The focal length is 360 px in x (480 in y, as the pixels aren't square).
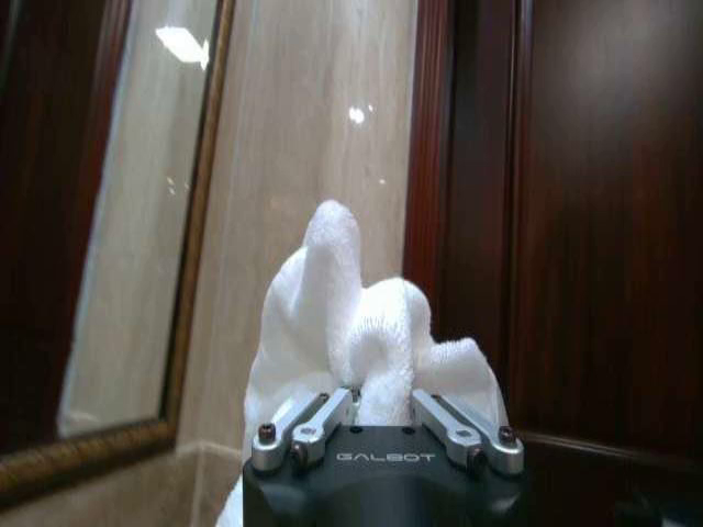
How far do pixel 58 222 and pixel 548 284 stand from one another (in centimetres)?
99.9

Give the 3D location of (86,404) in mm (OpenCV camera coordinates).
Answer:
(-572, 221, 748)

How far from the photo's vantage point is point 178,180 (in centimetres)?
77.7

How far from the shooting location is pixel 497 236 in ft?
2.42

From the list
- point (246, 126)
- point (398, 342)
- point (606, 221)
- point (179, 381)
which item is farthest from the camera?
point (246, 126)

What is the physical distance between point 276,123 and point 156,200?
300mm

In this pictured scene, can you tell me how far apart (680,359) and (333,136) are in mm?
724

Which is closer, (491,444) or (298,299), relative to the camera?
(491,444)

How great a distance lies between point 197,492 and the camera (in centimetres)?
67.6

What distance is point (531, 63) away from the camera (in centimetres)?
78.2

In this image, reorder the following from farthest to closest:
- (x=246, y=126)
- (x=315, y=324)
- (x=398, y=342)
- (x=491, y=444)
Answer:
(x=246, y=126)
(x=315, y=324)
(x=398, y=342)
(x=491, y=444)

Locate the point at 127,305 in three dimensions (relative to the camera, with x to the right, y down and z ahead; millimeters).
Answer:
(-498, 66, 771)

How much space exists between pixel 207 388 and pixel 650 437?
832 millimetres

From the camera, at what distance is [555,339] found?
0.69 meters

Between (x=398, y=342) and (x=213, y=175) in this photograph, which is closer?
(x=398, y=342)

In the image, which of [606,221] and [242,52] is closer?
[606,221]

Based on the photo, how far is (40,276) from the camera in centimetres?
69.4

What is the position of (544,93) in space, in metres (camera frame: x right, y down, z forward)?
(0.403, -0.277, 0.766)

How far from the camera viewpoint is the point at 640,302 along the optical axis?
66.8cm

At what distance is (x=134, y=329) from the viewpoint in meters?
0.76

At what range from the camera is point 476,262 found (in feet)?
2.42

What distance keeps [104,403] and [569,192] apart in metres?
1.01

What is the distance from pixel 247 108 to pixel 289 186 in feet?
0.60
